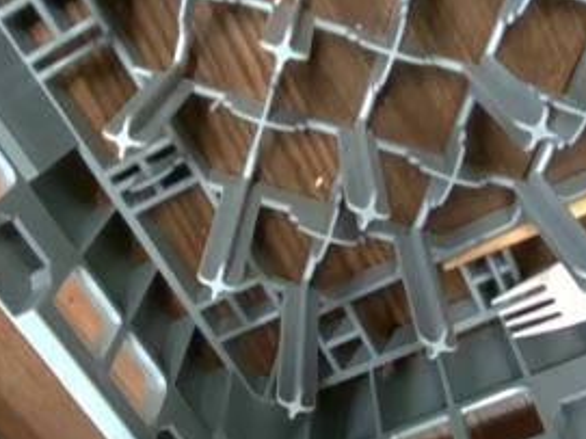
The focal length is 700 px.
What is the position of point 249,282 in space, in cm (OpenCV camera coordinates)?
(-1.8, 2.7, 29.9)

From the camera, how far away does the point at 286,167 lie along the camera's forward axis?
29.5 centimetres

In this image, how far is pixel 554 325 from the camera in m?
0.272

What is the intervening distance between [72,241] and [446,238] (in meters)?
0.152

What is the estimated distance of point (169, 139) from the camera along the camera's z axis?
0.283 meters

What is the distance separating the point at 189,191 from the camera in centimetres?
30.1

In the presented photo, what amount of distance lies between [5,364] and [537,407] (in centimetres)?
25.2

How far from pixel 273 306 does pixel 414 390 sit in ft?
0.232

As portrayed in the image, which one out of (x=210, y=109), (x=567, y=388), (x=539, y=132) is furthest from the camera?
(x=210, y=109)

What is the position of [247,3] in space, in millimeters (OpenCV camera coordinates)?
(-16, -77, 255)

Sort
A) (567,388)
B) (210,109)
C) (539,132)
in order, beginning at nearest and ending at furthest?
(539,132), (567,388), (210,109)

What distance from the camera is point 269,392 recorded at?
12.56 inches

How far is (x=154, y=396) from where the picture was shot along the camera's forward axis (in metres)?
0.263

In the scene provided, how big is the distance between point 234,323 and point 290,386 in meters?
0.068

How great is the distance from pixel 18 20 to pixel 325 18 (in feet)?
0.384

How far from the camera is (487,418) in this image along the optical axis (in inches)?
10.56

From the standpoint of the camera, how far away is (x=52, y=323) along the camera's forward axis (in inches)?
8.82

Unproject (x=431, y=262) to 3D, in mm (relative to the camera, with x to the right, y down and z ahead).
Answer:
(53, 17, 266)

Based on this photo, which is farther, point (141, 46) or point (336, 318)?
point (336, 318)

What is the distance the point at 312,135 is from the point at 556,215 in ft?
0.331

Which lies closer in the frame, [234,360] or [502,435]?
[502,435]

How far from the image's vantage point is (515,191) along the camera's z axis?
27.4 centimetres
